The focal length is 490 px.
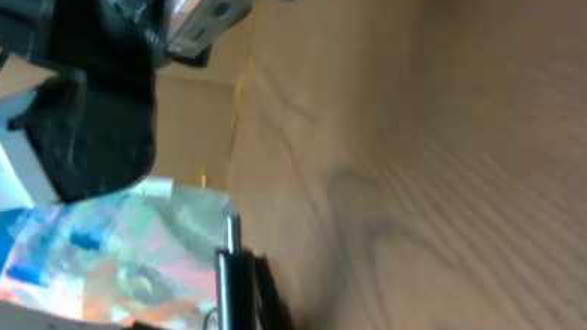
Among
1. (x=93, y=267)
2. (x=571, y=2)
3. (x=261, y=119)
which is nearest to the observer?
(x=571, y=2)

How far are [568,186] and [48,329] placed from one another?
34.9cm

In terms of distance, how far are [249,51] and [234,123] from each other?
139mm

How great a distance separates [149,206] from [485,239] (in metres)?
0.82

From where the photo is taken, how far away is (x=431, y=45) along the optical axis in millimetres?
308

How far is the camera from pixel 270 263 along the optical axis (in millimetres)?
586

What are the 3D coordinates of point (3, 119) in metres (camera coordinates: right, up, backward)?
(-0.153, 0.025, -0.241)

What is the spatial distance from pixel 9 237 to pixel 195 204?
0.39 metres

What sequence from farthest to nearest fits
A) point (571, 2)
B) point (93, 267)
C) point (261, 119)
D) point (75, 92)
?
1. point (93, 267)
2. point (261, 119)
3. point (75, 92)
4. point (571, 2)

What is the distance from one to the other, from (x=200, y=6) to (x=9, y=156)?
0.616ft

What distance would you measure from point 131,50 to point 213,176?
735 mm

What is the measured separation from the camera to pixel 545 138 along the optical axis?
21.6 centimetres

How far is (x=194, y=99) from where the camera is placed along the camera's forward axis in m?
0.89

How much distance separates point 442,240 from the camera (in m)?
0.27

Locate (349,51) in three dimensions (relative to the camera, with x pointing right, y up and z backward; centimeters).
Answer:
(4.5, 9.5, -43.1)

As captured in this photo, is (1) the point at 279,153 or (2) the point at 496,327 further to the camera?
(1) the point at 279,153

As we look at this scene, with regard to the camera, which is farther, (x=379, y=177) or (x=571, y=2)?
(x=379, y=177)

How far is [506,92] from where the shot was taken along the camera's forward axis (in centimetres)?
24.2

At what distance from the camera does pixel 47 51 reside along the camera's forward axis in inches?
9.02

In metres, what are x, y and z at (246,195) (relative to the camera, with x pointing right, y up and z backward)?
(-0.075, -0.049, -0.761)

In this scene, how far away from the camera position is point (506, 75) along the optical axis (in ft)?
0.80

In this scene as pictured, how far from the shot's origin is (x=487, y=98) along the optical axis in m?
0.25

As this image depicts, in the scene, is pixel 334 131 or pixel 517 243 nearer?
pixel 517 243
